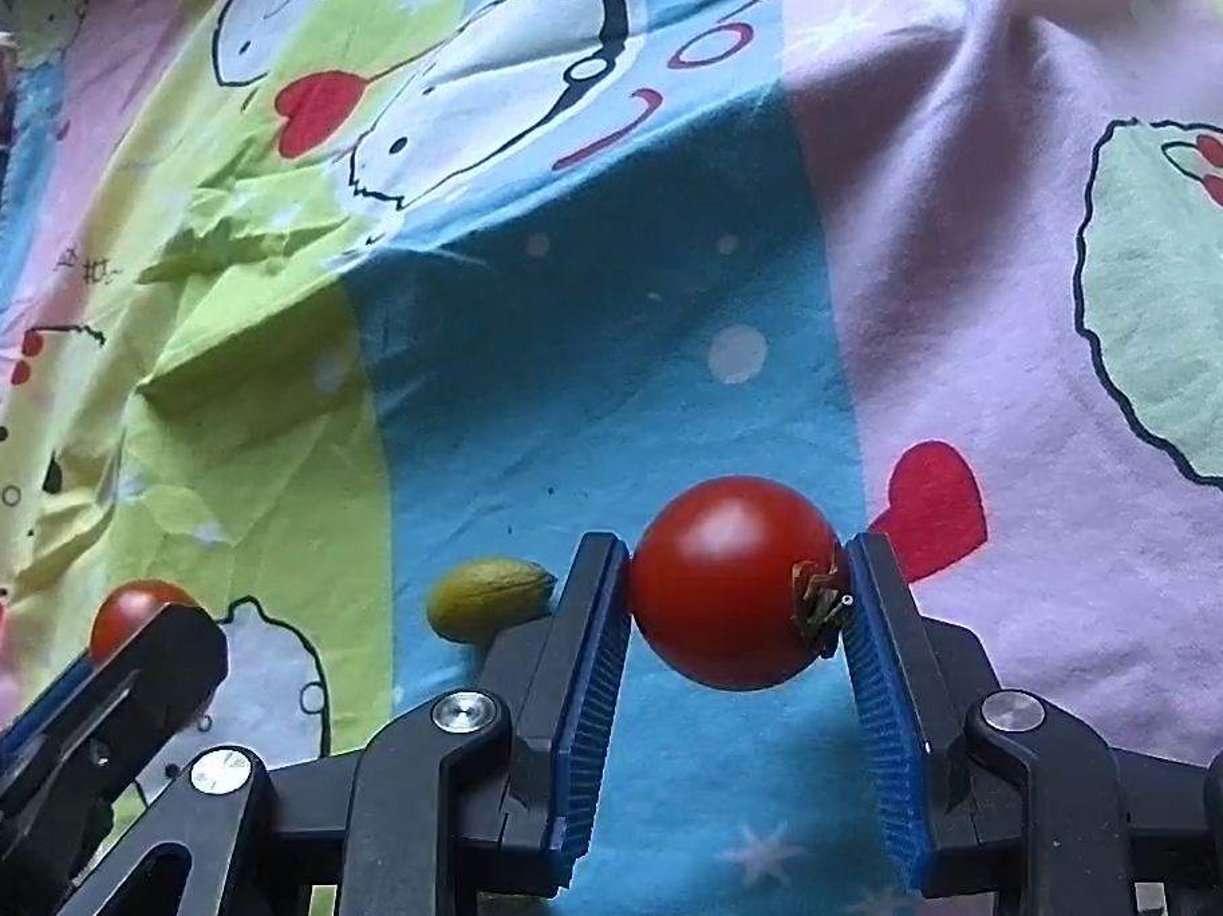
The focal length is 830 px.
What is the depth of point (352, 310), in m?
0.195
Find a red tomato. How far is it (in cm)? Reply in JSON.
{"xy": [714, 561], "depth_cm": 10.6}
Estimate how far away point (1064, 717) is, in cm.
7.7
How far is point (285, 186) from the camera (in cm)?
26.0
